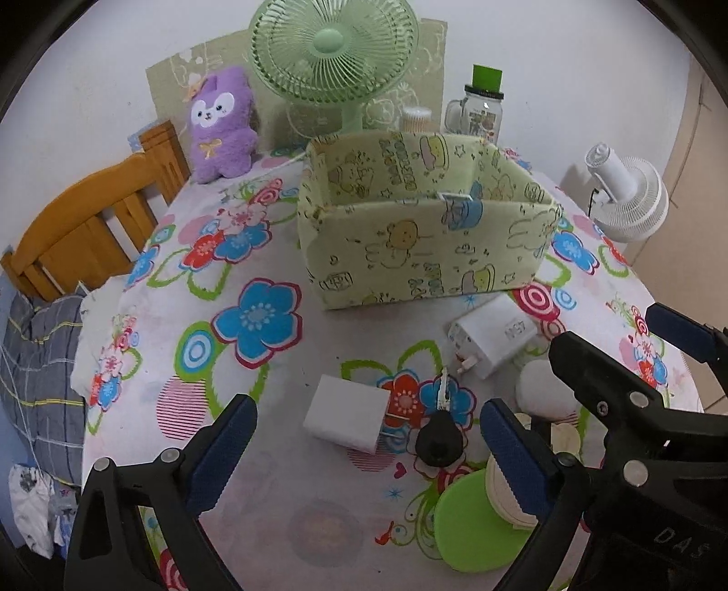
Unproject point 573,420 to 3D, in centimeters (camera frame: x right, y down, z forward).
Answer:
(16.2, 8.1, 16.5)

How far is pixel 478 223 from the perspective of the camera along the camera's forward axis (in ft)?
0.538

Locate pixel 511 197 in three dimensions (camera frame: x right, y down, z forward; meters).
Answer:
(0.135, -0.114, 0.220)

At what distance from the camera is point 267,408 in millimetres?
184

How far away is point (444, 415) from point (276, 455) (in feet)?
0.381

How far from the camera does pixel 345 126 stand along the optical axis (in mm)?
381

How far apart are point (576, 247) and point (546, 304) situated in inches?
5.50

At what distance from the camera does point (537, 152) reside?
0.549 meters

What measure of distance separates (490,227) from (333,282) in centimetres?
11.6

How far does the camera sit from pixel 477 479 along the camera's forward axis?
145 millimetres

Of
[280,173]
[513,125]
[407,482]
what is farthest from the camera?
[513,125]

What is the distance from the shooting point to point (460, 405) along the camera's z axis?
182 mm

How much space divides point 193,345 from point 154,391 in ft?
0.189

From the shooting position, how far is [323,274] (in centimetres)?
18.9

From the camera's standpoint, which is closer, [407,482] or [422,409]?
[407,482]

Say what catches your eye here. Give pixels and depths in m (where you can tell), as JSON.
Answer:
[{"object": "wooden chair", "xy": [90, 214]}, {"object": "pale green printed fabric box", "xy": [423, 255], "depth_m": 0.184}, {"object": "black key", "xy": [439, 441], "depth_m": 0.165}, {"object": "white cube charger", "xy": [345, 421], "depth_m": 0.156}]

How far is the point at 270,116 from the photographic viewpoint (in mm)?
420

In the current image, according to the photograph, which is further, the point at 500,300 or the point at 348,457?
the point at 500,300
